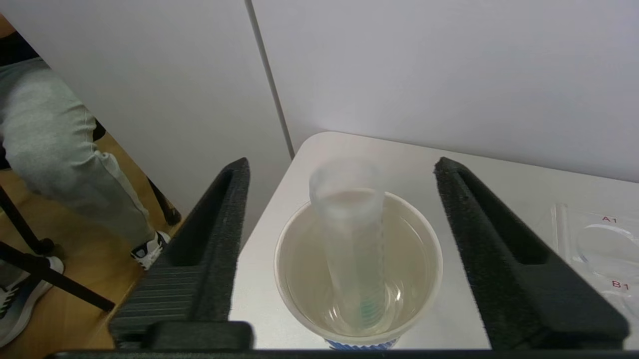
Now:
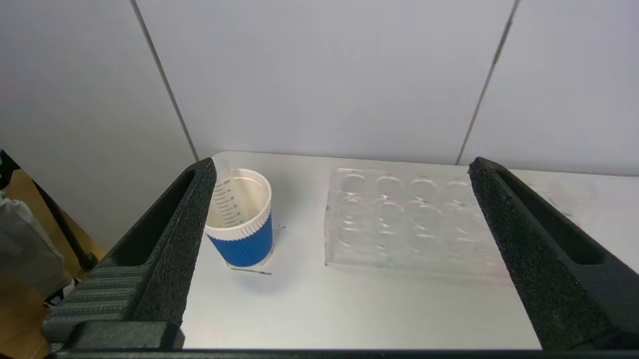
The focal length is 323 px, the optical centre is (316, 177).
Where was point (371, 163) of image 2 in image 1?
[574, 180]
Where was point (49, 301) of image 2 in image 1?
[135, 252]
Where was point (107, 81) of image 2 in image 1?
[178, 22]
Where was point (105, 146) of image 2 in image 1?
[178, 109]
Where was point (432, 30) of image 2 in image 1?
out of view
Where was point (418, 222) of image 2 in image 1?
out of view
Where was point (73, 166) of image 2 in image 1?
[148, 128]
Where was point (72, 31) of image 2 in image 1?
out of view
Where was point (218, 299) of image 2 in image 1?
out of view
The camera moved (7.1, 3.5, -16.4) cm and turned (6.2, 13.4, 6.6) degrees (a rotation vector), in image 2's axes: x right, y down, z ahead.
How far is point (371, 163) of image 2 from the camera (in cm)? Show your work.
Same point in image 1: (574, 180)
Lens distortion: small
With the camera's turn undone = (574, 180) rotated by (-6.2, -13.4, -6.6) degrees = (469, 191)
Disparity in x = 469 - 371 = 98 px
Pixels from centre = 469 - 316 = 153 px
Depth = (focal length * move right - pixels from centre * move ahead) / disparity = (323 * 7.1 - 153 * (-16.4)) / 98 = (2293.3 - (-2509.2)) / 98 = 4802.5 / 98 = 49.0 cm
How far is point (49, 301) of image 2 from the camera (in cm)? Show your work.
Same point in image 1: (135, 252)
Lens distortion: small
With the camera's turn undone = (135, 252) rotated by (-6.2, -13.4, -6.6) degrees = (23, 338)
Disparity in y = 338 - 301 = 37 px
Pixels from centre = 338 - 177 = 161 px
Depth = (focal length * move down - pixels from centre * move ahead) / disparity = (323 * 3.5 - 161 * (-16.4)) / 37 = (1130.5 - (-2640.4)) / 37 = 3770.9 / 37 = 101.9 cm
